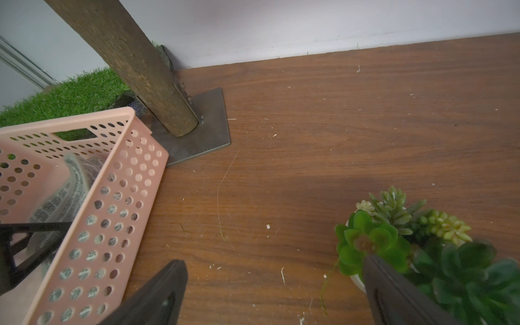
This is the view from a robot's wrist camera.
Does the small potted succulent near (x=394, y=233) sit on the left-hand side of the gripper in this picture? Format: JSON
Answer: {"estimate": false}
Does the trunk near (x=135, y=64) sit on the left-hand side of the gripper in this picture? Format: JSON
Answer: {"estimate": true}
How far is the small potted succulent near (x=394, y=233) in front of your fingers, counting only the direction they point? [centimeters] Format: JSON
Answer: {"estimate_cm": 3.9}
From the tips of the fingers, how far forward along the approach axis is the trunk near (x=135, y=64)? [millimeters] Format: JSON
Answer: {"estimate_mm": 188}
